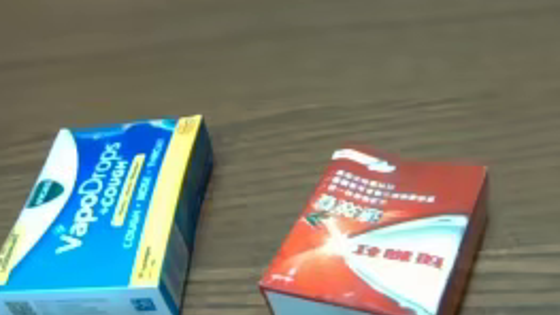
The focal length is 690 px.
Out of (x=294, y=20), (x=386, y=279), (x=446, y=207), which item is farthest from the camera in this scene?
(x=294, y=20)

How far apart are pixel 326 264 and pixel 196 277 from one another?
75 mm

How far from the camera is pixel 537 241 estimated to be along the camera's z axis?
0.968 ft

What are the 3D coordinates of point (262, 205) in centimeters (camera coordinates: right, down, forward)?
(-0.8, 2.4, 34.8)

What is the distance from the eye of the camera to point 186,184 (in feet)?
1.089

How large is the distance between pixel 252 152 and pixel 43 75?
0.194 m

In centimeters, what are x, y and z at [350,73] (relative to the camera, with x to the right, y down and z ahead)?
(4.3, -5.1, 42.5)

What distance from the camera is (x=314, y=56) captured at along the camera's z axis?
1.468 ft

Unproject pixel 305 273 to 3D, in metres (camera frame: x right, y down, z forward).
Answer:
(0.010, 0.046, 0.269)

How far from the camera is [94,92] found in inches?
18.23

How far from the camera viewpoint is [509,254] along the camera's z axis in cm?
29.3

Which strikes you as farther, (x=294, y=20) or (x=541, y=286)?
(x=294, y=20)

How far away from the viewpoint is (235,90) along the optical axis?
0.434 meters

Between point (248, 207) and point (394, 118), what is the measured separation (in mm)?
98

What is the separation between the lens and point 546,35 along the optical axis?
418mm

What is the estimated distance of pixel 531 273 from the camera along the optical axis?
283 mm

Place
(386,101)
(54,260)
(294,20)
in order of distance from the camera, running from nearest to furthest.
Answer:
1. (54,260)
2. (386,101)
3. (294,20)

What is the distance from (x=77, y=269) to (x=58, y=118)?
177mm

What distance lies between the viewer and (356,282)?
0.853 ft

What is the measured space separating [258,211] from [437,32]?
0.181 meters

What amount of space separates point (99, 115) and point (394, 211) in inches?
9.03

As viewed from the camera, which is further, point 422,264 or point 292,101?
point 292,101
